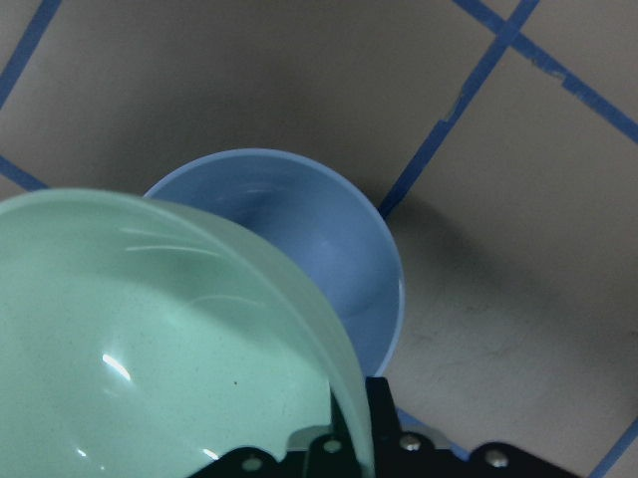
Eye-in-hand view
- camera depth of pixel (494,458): 10.4 cm.
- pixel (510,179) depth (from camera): 29.6 cm.
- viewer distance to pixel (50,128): 28.5 cm.
